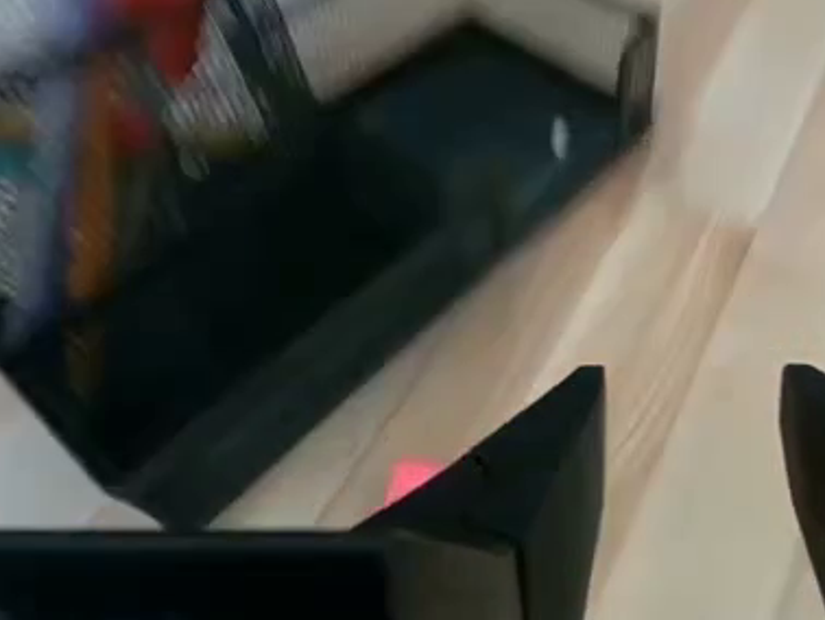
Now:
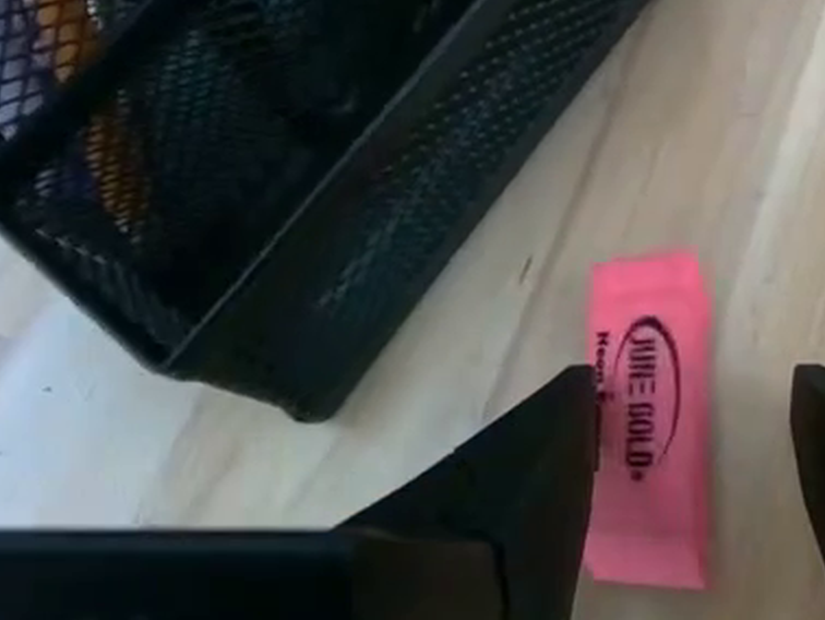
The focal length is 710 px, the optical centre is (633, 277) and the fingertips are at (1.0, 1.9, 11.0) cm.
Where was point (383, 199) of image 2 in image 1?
[273, 398]
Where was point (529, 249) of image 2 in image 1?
[354, 442]
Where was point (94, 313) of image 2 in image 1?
[66, 445]
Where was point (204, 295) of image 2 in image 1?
[137, 442]
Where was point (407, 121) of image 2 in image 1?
[308, 350]
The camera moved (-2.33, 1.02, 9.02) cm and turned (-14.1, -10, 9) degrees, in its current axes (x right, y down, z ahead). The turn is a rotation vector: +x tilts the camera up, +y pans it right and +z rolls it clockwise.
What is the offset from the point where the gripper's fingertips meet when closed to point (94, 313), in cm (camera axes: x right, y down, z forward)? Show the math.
Same point in image 1: (66, 445)
Lens distortion: small
Without the rotation = (66, 445) rotated by (14.1, 10, -9) degrees = (276, 325)
Parallax in x = 276 - 94 = 182 px
Pixels from centre = 276 - 633 = -357 px
Depth = (focal length * move right - pixels from centre * move ahead) / parallax = (710 * (-2.33) - (-357) * 9.02) / 182 = (-1654.3 - (-3220.14)) / 182 = 1565.84 / 182 = 8.6 cm
Right of the camera: about -6.7 cm
Down from the camera: about 0.4 cm
Offset = (right, down, depth) - fingertips = (-6.7, 0.4, 8.6) - (1.0, 1.9, 11.0) = (-7.7, -1.5, -2.4) cm
Would the fingertips close on that exact spot? no
